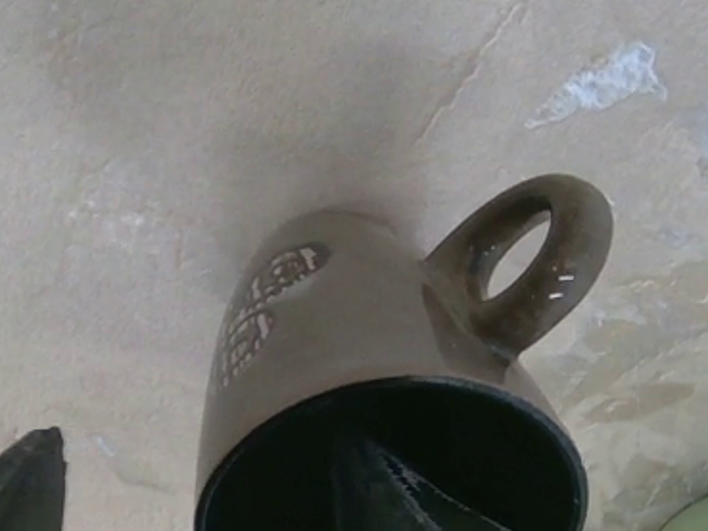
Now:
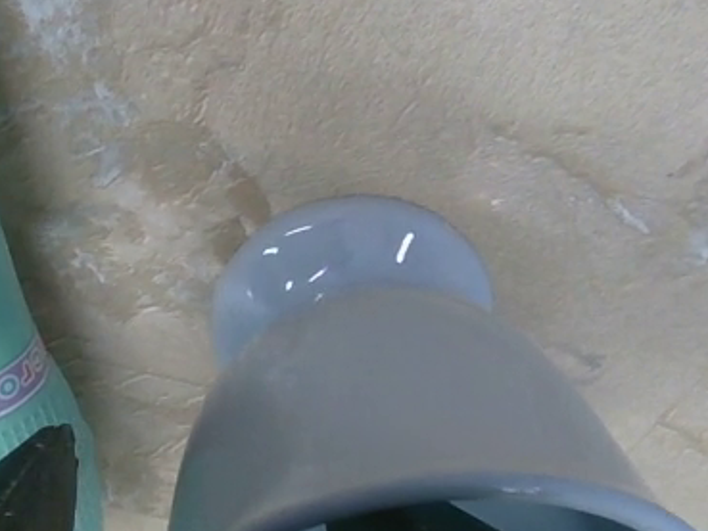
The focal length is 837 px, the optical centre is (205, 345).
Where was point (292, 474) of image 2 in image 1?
moved
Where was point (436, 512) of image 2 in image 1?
on the gripper
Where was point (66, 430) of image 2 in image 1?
on the gripper
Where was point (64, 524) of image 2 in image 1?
on the gripper
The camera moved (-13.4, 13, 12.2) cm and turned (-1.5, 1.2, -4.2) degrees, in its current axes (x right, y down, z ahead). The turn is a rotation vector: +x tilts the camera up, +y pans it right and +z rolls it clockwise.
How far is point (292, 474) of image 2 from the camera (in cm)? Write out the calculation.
Same point in image 1: it moved, so can't triangulate
Estimated depth ≈ 11.4 cm
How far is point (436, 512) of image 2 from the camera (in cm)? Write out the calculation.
Same point in image 1: it moves with the camera, so can't triangulate
Estimated depth ≈ 10.1 cm
